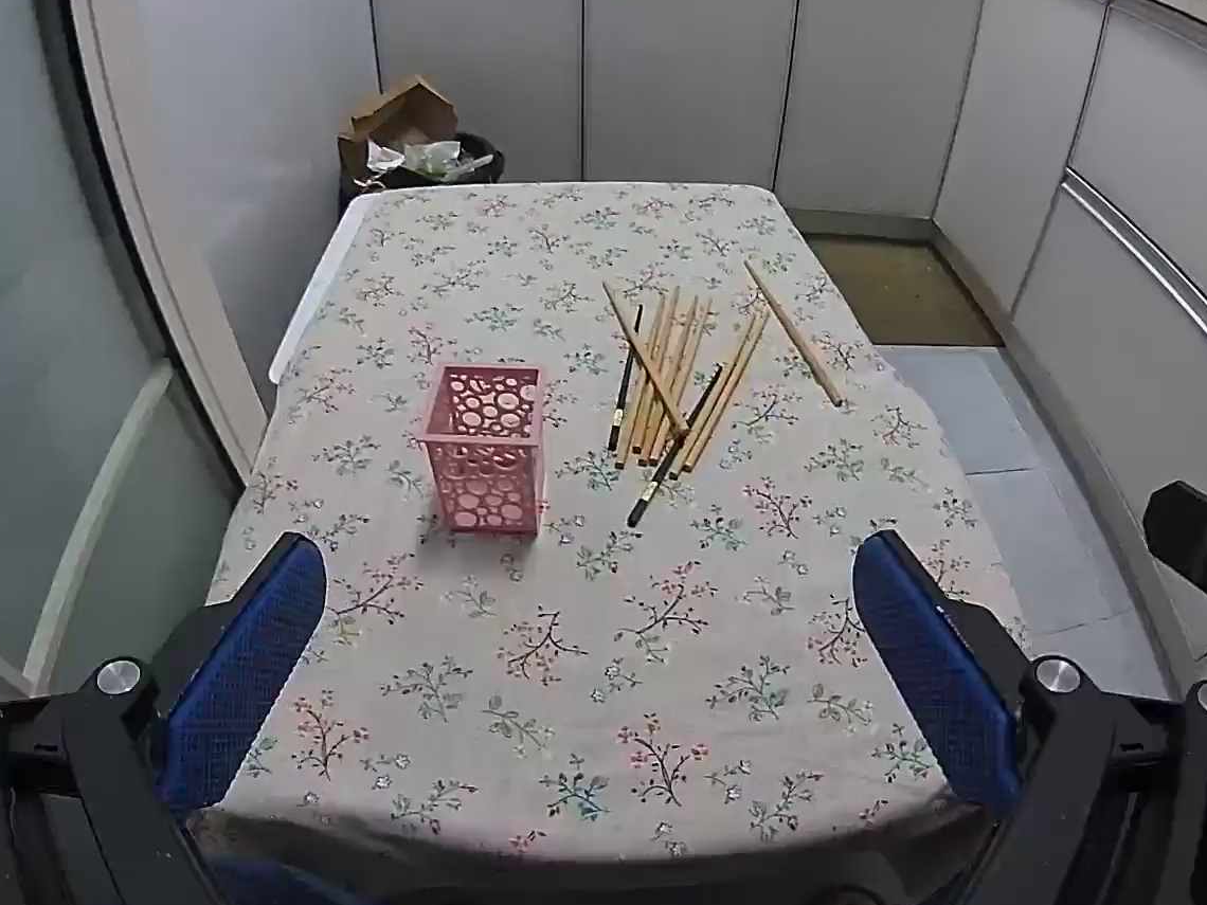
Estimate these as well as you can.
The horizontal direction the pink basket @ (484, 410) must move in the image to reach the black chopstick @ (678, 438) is right.
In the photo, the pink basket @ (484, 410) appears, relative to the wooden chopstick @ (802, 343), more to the left.
